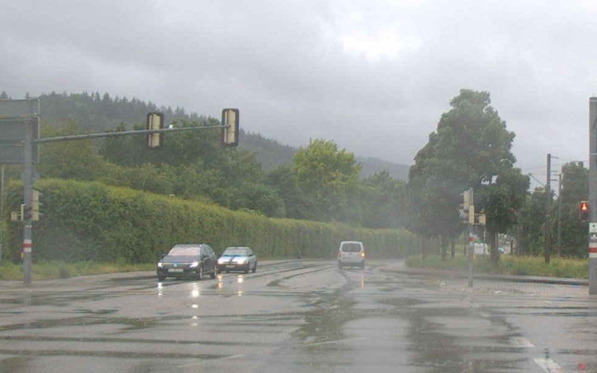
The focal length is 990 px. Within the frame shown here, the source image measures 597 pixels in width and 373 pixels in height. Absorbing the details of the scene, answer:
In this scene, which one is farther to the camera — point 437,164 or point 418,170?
point 418,170

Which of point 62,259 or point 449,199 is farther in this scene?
point 449,199

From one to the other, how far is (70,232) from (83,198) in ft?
5.62

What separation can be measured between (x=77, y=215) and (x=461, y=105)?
20.4 m

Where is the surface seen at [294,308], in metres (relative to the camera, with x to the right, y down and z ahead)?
(-0.10, 2.59, 22.08)

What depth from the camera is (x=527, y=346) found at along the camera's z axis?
14.3m

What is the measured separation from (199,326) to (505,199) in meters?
35.9

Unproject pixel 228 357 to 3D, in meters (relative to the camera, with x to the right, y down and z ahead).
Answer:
(-0.91, 2.14, 13.04)

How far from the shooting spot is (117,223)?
52590 millimetres

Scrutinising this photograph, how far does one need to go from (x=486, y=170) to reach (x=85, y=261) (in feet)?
69.2

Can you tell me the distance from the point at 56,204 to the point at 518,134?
24235 millimetres

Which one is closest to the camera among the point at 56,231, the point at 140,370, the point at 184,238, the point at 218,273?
the point at 140,370

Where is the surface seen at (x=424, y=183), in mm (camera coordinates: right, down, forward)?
(8137, -219, 63750)

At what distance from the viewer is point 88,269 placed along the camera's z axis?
44.1 meters

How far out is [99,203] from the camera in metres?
51.1

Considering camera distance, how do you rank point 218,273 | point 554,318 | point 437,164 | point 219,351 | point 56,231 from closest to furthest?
point 219,351 → point 554,318 → point 218,273 → point 56,231 → point 437,164

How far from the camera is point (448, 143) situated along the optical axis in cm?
5330

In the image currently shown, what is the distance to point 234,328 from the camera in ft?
56.7

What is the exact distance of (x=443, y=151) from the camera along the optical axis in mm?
53046

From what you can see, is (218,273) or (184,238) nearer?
(218,273)

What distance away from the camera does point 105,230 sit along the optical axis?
51591mm

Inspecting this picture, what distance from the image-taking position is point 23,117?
131ft

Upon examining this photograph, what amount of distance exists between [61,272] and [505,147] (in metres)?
23.9
